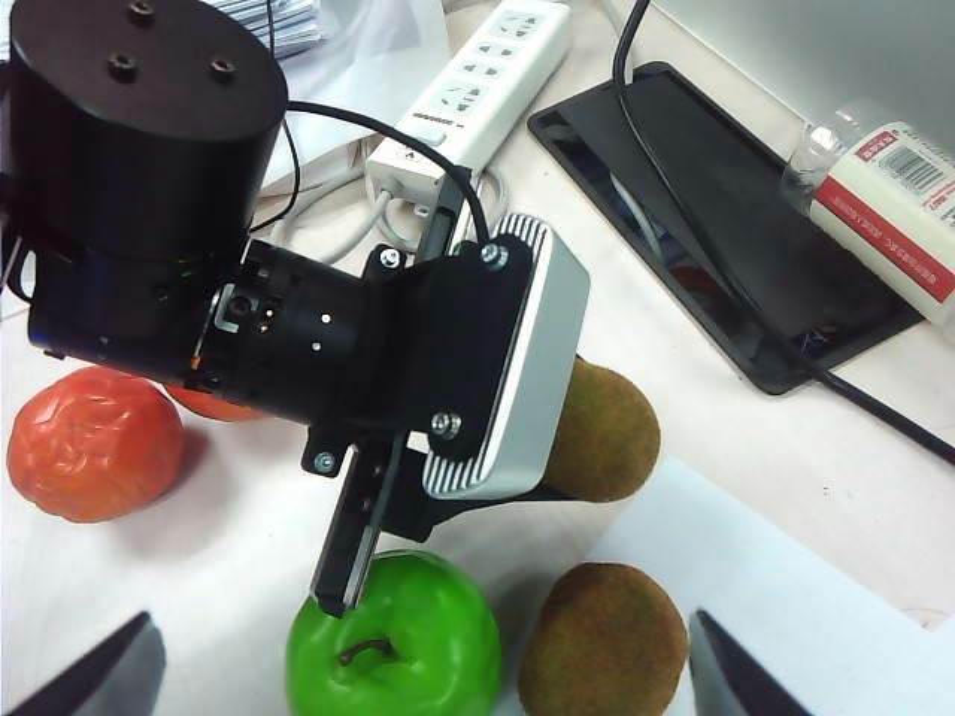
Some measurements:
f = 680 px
Depth-wise, along the approach, the held kiwi at [605, 424] lies in front of the fingers by 13.4cm.
Depth-wise, along the approach, the white power strip at [478, 84] lies in front of the fingers by 41.8cm.
Depth-wise, along the approach, the plastic bottle at [888, 196] lies in front of the fingers by 26.1cm.
